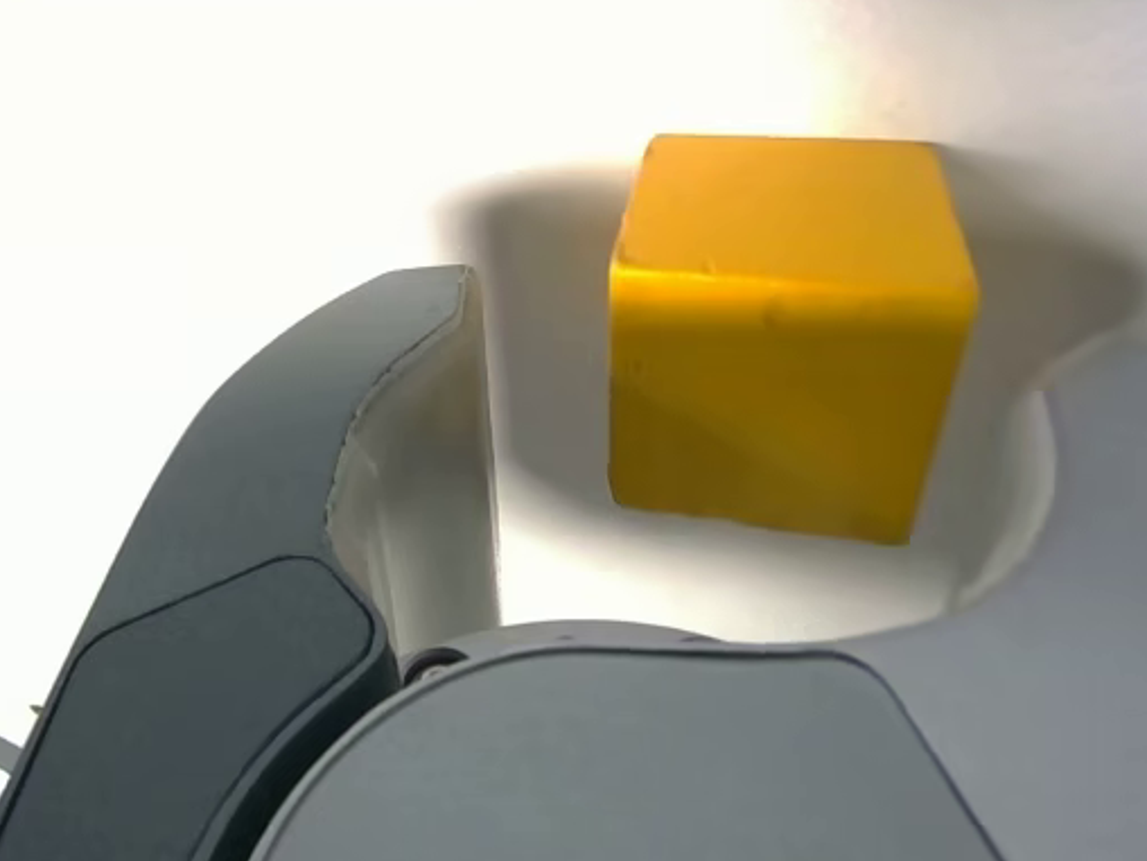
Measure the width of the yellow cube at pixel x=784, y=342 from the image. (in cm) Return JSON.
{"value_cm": 3.9}

